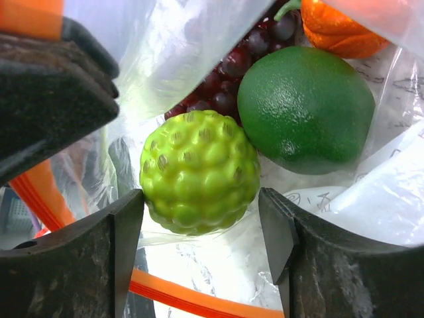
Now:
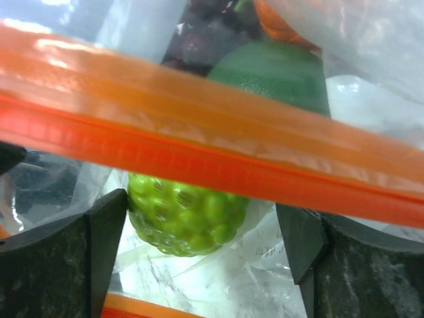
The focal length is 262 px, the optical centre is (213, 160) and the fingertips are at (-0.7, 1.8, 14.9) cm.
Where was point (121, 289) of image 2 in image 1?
[146, 269]
